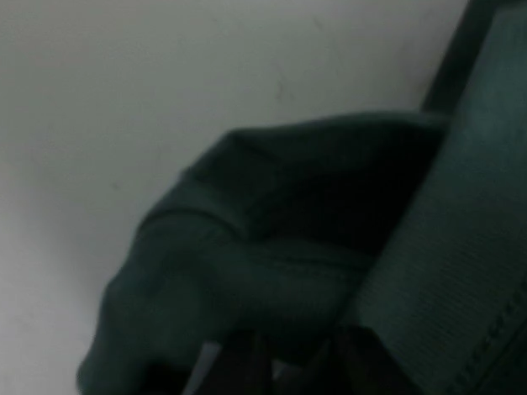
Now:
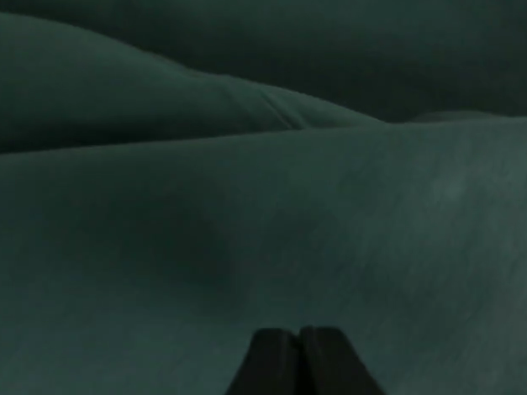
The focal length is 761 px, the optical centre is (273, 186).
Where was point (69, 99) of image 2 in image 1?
out of view
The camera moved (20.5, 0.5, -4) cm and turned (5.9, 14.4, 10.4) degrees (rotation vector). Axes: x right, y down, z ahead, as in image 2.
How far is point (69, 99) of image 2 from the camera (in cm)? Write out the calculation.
Match in image 1: out of view, so can't triangulate
Depth by eye ≈ 19.1 cm
